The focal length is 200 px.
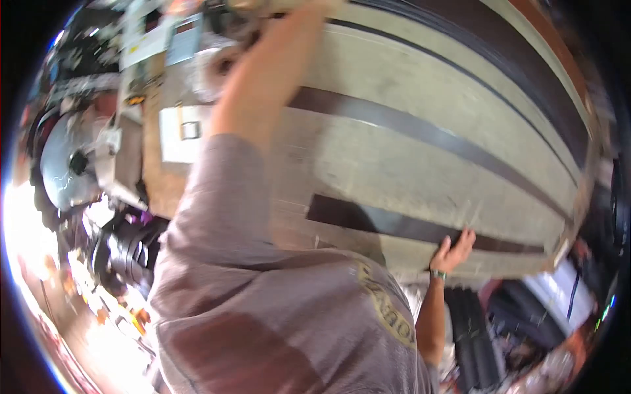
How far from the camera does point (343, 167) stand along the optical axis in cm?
42.0

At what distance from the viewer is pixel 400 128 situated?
37.6cm

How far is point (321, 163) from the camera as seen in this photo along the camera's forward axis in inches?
16.63

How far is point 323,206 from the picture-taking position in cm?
45.6

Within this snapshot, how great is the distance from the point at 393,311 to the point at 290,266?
14.7cm

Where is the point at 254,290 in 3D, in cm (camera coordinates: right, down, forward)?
(-4.7, 6.3, 13.4)

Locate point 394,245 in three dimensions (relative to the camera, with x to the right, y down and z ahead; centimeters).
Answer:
(20.4, 10.9, 50.1)

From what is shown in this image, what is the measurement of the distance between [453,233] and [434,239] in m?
0.063

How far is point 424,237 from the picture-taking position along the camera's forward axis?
48.2 cm

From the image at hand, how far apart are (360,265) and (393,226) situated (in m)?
0.249

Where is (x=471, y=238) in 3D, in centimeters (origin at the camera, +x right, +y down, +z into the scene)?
(44.7, 9.7, 45.6)

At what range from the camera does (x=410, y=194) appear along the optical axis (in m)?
0.435

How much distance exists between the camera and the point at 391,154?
401 mm

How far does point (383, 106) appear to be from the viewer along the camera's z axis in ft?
1.188

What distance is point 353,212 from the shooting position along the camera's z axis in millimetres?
459

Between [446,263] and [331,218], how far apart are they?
0.363 meters
